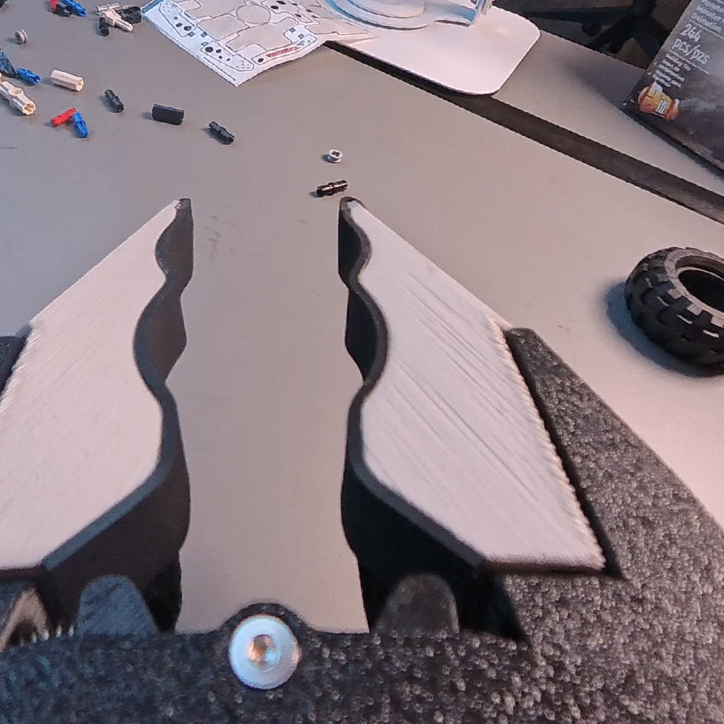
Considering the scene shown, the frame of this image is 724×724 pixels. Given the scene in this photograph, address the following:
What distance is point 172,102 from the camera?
305mm

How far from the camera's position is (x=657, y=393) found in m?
0.27

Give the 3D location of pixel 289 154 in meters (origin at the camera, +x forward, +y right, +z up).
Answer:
(0.301, -0.039, 0.112)

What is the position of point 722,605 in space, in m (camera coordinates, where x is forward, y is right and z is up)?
(0.070, 0.034, -0.023)

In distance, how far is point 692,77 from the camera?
378mm

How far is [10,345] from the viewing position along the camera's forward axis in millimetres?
84

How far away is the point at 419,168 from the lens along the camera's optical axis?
32.0 centimetres

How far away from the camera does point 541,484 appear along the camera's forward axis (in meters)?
0.08

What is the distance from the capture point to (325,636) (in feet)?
0.19

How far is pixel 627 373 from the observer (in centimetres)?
26.7

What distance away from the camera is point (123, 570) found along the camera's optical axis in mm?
70
